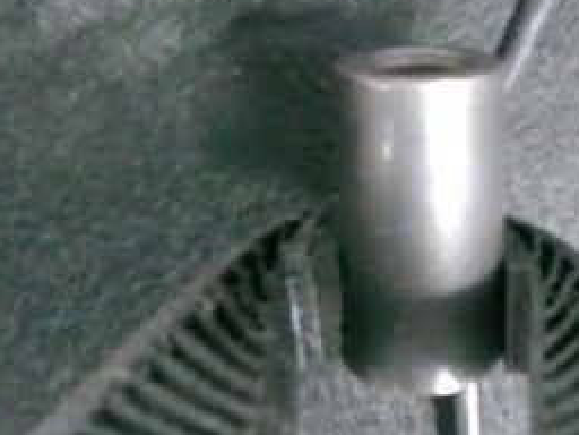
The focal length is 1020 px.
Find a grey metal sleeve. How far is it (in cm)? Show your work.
Location: (419, 177)
Edge pixels: (338, 222), (503, 222)
Size in pixels = 503 − 338 = 165 px
Real size ≈ 1.9 cm
Distance = focal length × real size / size in pixels = 1020 × 1.9 / 165 = 11.7 cm
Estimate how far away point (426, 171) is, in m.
0.11
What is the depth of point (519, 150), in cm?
14.7
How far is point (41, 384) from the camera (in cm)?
14.2
